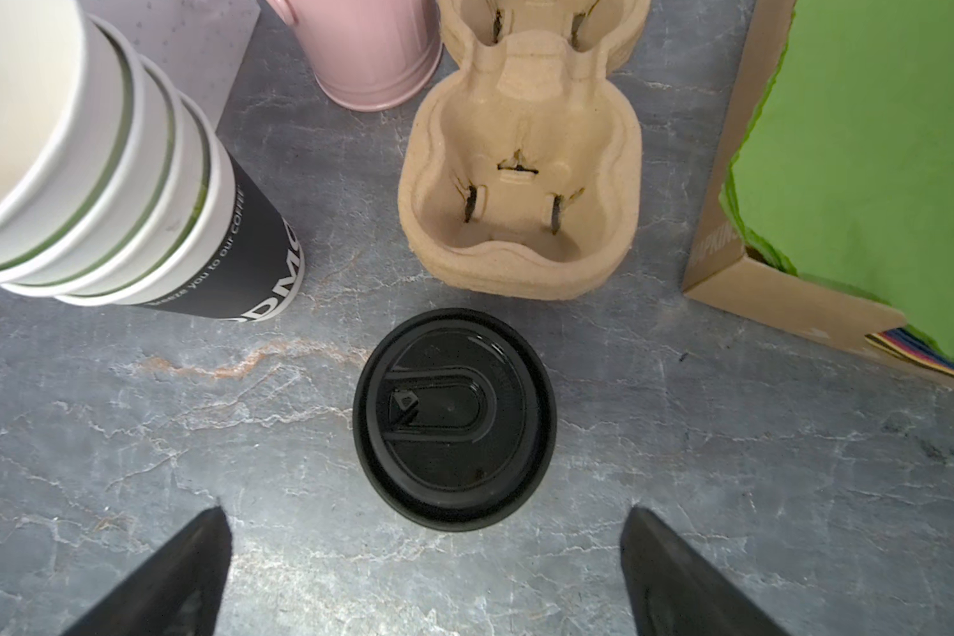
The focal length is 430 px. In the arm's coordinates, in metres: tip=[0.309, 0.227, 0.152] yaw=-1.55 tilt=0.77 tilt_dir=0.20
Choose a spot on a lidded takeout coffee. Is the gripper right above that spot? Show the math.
Lidded takeout coffee: at (454, 417)
Going straight down, the gripper lands at: (454, 486)
Offset right in the picture ≈ 0.001 m
Offset up in the picture ≈ 0.025 m
Picture right, in the arm's axes = (cos(yaw), sin(yaw)) = (cos(-1.55), sin(-1.55)) = (0.021, -1.000)
Picture up, in the arm's axes = (-sin(yaw), cos(yaw)) = (1.000, 0.021)
Move = offset right * picture right + offset up * picture up = 0.001 * (0.021, -1.000) + 0.025 * (1.000, 0.021) = (0.025, 0.000) m
Goal = tip + move = (0.309, 0.227) + (0.025, 0.000) = (0.334, 0.227) m
Distance to move = sqrt(0.025^2 + 0.000^2) = 0.025 m
Lined up (within 0.02 m)? 0.025 >= 0.02, so no
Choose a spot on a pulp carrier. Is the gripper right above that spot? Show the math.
Pulp carrier: at (520, 184)
Going straight down, the gripper lands at: (454, 486)
Offset right in the picture ≈ 0.038 m
Offset up in the picture ≈ 0.141 m
Picture right, in the arm's axes = (cos(yaw), sin(yaw)) = (cos(-1.55), sin(-1.55)) = (0.021, -1.000)
Picture up, in the arm's axes = (-sin(yaw), cos(yaw)) = (1.000, 0.021)
Move = offset right * picture right + offset up * picture up = 0.038 * (0.021, -1.000) + 0.141 * (1.000, 0.021) = (0.142, -0.035) m
Goal = tip + move = (0.309, 0.227) + (0.142, -0.035) = (0.451, 0.192) m
Distance to move = sqrt(0.142^2 + (-0.035)^2) = 0.146 m
Lined up (within 0.02 m)? 0.146 >= 0.02, so no
